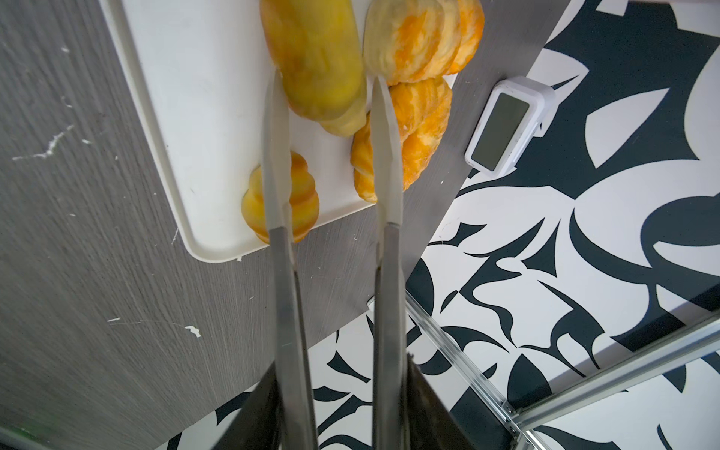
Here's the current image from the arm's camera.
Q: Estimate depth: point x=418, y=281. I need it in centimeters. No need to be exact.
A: 79
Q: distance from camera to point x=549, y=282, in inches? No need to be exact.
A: 21
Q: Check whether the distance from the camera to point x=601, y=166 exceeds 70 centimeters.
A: no
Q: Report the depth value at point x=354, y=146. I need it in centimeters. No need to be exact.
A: 26
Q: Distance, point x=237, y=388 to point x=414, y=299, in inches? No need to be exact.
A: 22
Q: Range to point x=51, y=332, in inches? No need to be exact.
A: 8
